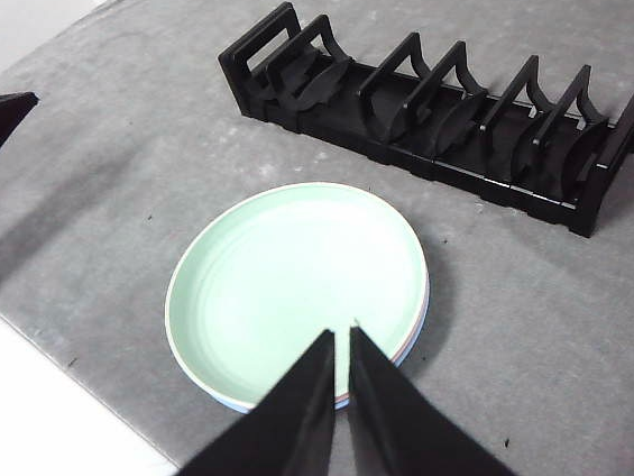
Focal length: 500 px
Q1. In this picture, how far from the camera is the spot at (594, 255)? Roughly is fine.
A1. About 0.38 metres.

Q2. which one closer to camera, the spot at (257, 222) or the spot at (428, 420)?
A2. The spot at (428, 420).

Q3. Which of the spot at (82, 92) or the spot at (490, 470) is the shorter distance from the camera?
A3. The spot at (490, 470).

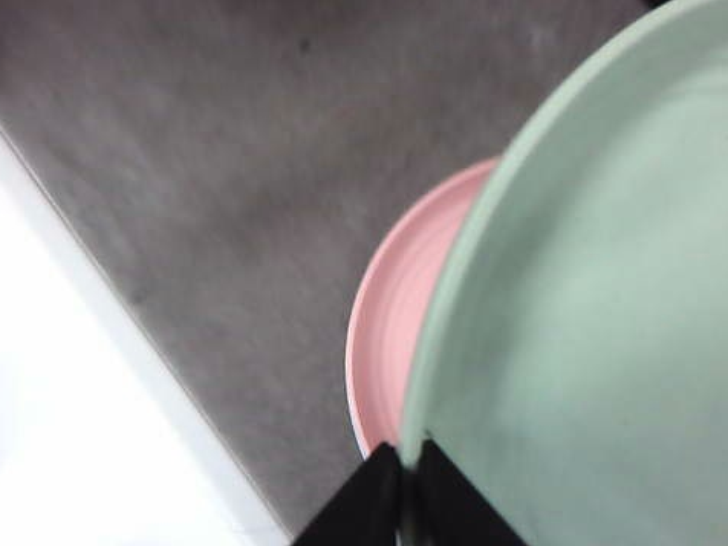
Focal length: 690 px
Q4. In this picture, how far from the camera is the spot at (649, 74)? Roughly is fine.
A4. About 0.12 metres.

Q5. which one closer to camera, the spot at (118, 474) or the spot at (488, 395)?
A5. The spot at (488, 395).

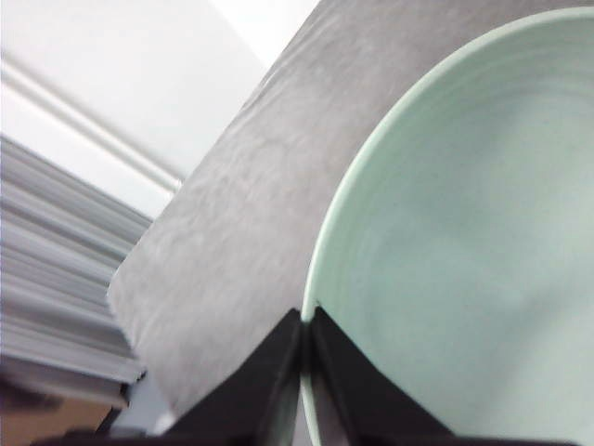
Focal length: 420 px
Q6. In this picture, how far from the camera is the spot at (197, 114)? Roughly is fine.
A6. About 1.49 metres.

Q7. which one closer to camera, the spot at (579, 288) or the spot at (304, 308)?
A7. The spot at (304, 308).

